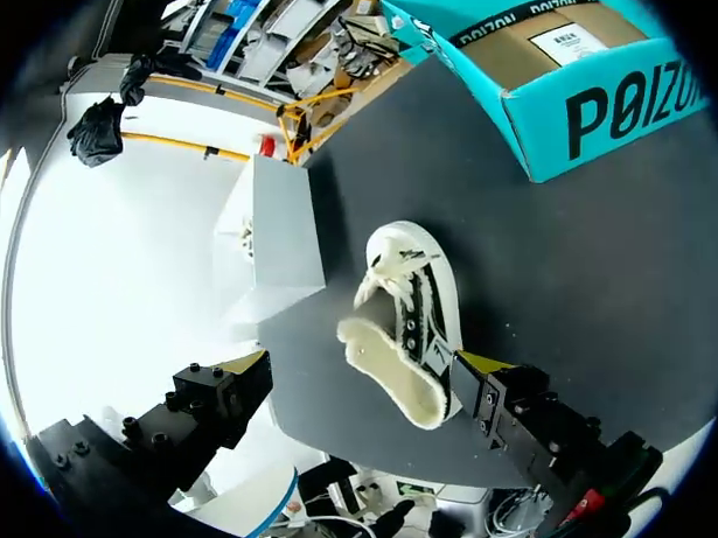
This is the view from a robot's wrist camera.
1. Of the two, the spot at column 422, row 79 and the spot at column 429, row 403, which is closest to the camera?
spot at column 429, row 403
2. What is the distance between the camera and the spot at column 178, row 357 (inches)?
43.0
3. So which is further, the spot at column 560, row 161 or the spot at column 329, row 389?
spot at column 329, row 389
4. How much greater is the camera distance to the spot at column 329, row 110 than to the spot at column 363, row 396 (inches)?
51.5
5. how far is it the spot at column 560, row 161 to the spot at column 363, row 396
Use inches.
17.1
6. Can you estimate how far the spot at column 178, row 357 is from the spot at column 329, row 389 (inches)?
48.3
